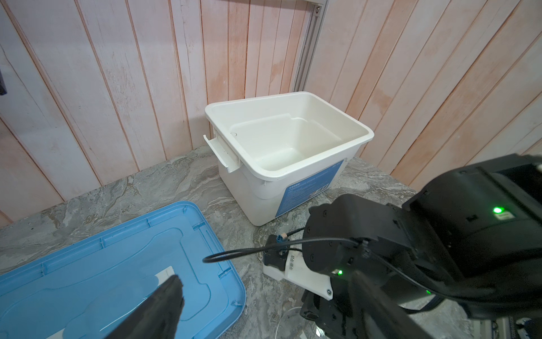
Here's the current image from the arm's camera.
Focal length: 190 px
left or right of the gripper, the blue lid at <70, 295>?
left
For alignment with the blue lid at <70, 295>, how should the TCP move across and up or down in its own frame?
left by 28.6 cm and down by 18.8 cm
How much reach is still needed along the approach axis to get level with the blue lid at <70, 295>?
11.8 cm
